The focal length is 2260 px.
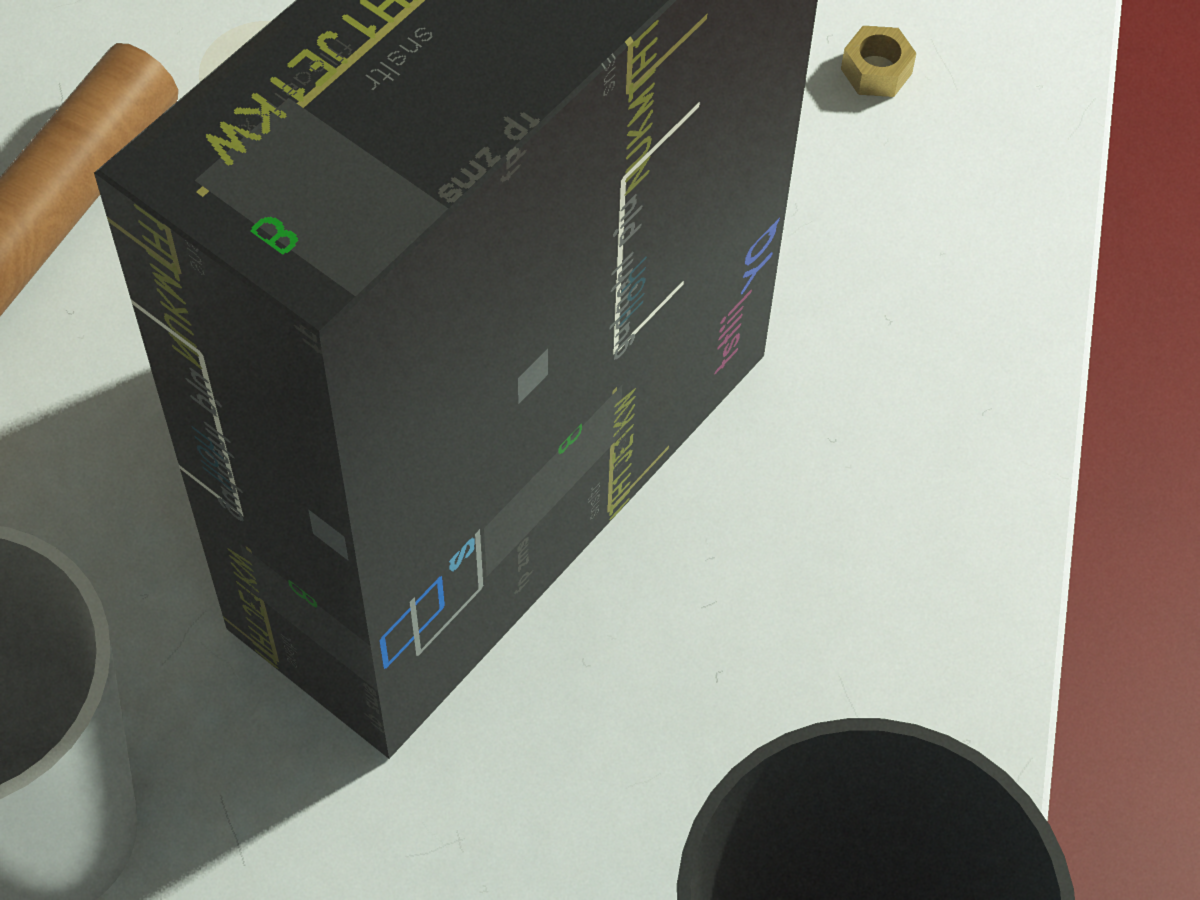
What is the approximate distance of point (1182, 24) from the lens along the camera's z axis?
1.873m

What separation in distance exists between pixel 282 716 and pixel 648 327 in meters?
0.142

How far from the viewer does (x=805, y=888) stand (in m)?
0.554

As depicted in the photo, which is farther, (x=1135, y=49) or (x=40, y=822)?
(x=1135, y=49)

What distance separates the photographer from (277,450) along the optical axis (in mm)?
469

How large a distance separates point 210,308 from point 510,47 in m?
0.078

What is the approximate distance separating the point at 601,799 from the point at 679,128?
18.3 centimetres

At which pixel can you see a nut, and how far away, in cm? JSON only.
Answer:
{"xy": [880, 46], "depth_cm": 69.9}

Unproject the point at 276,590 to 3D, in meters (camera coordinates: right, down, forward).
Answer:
(-0.078, 0.034, 0.543)

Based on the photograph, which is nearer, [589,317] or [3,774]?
[589,317]

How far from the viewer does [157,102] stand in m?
0.668

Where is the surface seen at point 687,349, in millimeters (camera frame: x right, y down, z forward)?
(23, -26, 586)

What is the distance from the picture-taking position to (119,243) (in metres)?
0.445

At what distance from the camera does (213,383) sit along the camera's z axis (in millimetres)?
466

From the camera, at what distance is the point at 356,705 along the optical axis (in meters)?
0.567

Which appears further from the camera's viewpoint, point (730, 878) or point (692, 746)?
point (692, 746)

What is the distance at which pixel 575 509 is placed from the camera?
588mm

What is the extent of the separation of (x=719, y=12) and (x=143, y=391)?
0.238 metres
